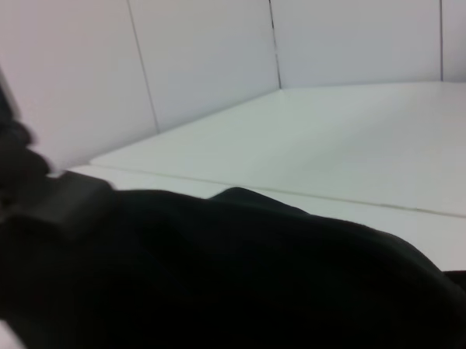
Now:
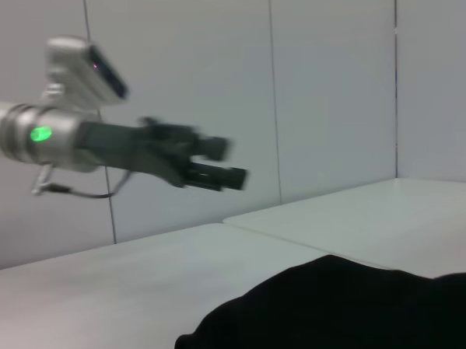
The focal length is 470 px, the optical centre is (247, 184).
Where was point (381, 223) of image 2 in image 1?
[263, 140]
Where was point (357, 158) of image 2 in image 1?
[236, 72]
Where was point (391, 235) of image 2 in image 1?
[272, 152]
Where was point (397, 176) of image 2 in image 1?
[280, 86]
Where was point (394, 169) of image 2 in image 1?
[276, 81]
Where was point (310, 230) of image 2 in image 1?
[187, 159]
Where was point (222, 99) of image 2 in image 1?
[61, 16]
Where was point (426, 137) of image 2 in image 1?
[304, 41]
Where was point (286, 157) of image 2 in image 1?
[155, 79]
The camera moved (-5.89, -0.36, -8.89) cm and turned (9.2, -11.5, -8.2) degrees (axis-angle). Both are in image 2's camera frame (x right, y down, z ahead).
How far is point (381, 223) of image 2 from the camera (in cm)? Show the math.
In image 1: (263, 140)
Lens distortion: small
Without the rotation = (263, 140) rotated by (-9.2, 11.5, 8.2) degrees = (360, 225)
Parallax in x = 360 − 381 = -21 px
Pixels from centre = 360 − 247 = 113 px
Depth = (focal length × move right − pixels from centre × move ahead) / parallax = (470 × (-5.89) − 113 × (-8.89)) / (-21) = (-2768.3 − (-1004.57)) / (-21) = -1763.73 / (-21) = 84.0 cm
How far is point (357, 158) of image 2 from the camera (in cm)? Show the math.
In image 1: (236, 72)
Lens distortion: small
Without the rotation = (236, 72) rotated by (-9.2, 11.5, 8.2) degrees = (341, 154)
Parallax in x = 341 − 357 = -16 px
Pixels from centre = 341 − 247 = 94 px
Depth = (focal length × move right − pixels from centre × move ahead) / parallax = (470 × (-5.89) − 94 × (-8.89)) / (-16) = (-2768.3 − (-835.66)) / (-16) = -1932.64 / (-16) = 120.8 cm
